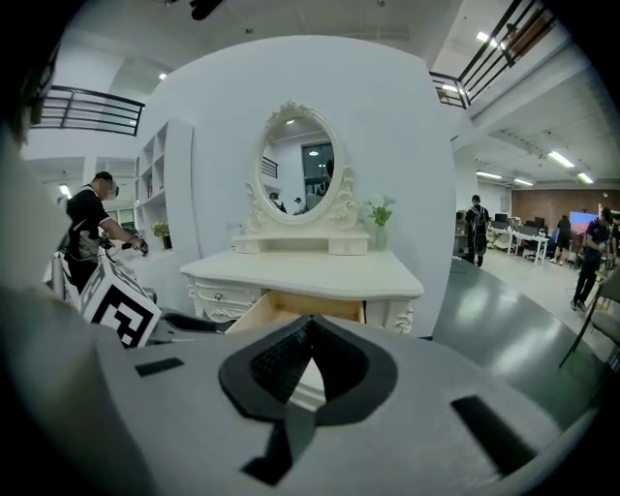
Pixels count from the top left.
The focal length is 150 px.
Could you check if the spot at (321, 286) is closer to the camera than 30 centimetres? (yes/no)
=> No
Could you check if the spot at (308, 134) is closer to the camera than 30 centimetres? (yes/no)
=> No
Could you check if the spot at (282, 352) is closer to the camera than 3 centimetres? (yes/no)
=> No
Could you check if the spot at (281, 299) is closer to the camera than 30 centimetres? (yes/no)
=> No
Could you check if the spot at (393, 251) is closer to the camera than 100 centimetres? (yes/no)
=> Yes
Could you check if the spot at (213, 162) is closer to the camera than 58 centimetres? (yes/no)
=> No
